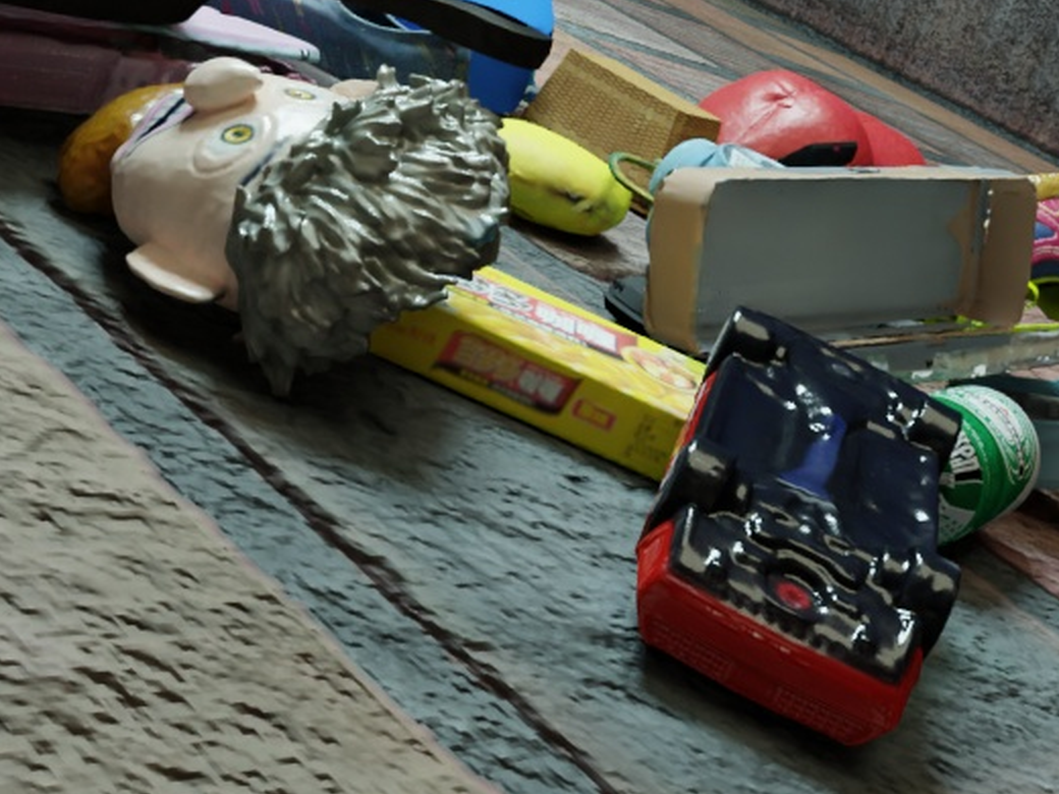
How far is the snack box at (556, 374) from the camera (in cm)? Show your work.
Edges: (374, 332), (668, 467)
True span ≈ 11.2 cm
Span in the image = √((668 - 374)² + (467 - 332)²) = 324 px
Focal length ≈ 1870 px
Distance from the camera = focal length × true span / span in the image = 1870 × 11.2 / 324 = 64.6 cm
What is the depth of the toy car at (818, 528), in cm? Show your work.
Edges: (882, 370), (738, 695)
True span ≈ 10.5 cm
Span in the image = √((882 - 738)² + (695 - 370)²) = 355 px
Distance from the camera = focal length × true span / span in the image = 1870 × 10.5 / 355 = 55.3 cm
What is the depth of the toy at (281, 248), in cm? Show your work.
Edges: (57, 186), (507, 186)
True span ≈ 14.2 cm
Span in the image = 507 - 57 = 450 px
Distance from the camera = focal length × true span / span in the image = 1870 × 14.2 / 450 = 59.0 cm
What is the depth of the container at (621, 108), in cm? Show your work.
Edges: (560, 57), (714, 138)
True span ≈ 10.0 cm
Span in the image = √((714 - 560)² + (138 - 57)²) = 174 px
Distance from the camera = focal length × true span / span in the image = 1870 × 10.0 / 174 = 107.5 cm
